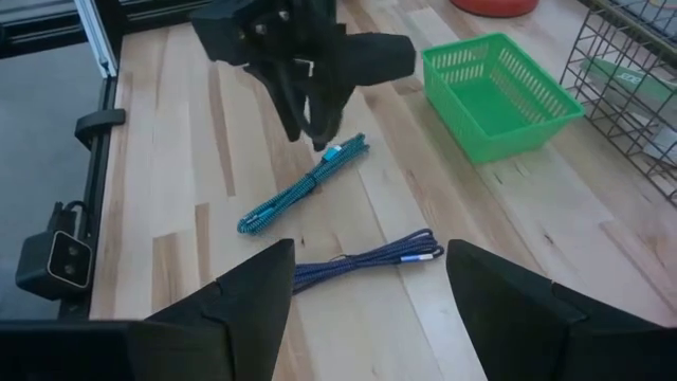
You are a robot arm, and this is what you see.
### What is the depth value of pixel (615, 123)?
Around 39.3 cm.

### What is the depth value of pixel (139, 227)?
Around 35.0 cm.

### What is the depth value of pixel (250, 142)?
Around 40.9 cm.

